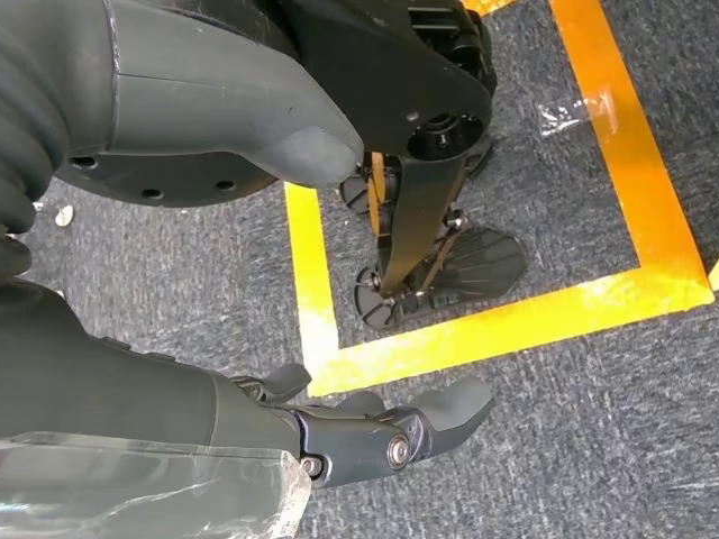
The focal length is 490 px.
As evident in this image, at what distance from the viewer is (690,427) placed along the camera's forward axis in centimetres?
55.3

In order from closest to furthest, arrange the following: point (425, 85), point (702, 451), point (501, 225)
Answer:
1. point (425, 85)
2. point (702, 451)
3. point (501, 225)

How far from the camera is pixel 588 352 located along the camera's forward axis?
61.8 cm

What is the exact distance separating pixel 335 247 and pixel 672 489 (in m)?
0.568

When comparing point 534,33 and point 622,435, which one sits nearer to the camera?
point 622,435

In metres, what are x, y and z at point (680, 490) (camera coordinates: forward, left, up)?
(0.540, -0.365, -0.251)

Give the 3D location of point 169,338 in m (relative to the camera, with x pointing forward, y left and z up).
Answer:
(0.933, 0.368, -0.134)

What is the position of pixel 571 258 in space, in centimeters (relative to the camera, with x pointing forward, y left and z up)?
(65.8, -28.9, 1.4)

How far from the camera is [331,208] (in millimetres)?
852

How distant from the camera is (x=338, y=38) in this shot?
0.225 m

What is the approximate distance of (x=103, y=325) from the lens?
40.27 inches

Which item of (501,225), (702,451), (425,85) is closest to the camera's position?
(425,85)

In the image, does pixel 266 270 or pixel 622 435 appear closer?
pixel 622 435

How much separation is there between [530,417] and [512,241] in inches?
9.49

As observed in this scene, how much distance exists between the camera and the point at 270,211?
908mm

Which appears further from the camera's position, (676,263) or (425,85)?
(676,263)

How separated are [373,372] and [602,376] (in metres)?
0.315

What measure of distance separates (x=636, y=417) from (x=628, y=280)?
6.73 inches

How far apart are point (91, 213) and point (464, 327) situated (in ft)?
3.040

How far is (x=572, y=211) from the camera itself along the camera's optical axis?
26.55 inches

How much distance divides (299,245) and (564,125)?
46.6 cm

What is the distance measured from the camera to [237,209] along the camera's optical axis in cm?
94.4

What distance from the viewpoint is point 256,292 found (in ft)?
2.861
